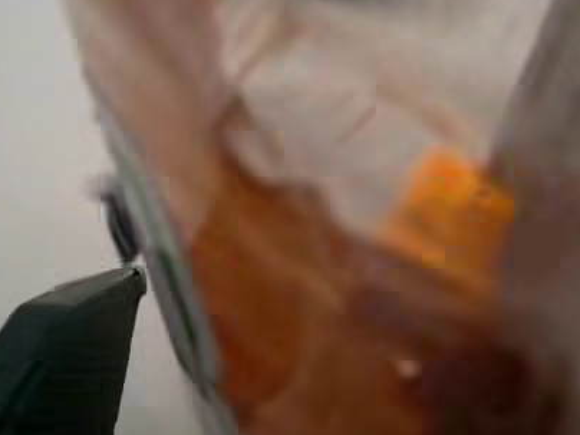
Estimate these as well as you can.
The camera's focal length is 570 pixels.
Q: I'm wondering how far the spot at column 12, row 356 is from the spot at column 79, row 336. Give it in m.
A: 0.009 metres
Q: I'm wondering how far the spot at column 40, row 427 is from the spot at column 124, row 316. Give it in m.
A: 0.025 metres
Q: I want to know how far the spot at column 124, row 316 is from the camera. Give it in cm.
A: 8.8 centimetres
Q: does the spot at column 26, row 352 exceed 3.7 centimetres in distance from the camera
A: yes
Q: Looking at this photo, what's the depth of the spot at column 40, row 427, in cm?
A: 6.5 centimetres
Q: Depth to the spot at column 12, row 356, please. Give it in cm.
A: 6.6 centimetres
